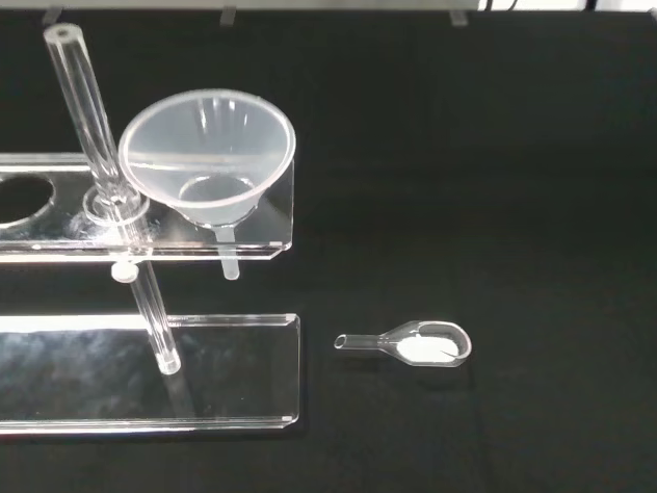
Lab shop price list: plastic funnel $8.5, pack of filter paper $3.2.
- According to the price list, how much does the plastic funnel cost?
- The plastic funnel costs $8.5.
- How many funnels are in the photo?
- Just one
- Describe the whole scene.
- A clear plastic rack stands at the left on a black surface, holding a translucent funnel and a slanted clear tube. To the right lies a small clear vessel with a narrow neck and a rounded end, with something white in it. The rest of the black surface is mostly empty.
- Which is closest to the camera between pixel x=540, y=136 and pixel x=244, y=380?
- Pixel x=244, y=380.
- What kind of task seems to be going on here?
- Handling laboratory equipment
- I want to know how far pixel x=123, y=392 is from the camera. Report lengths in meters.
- 0.479 meters.
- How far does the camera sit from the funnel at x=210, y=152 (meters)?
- 0.365 meters.
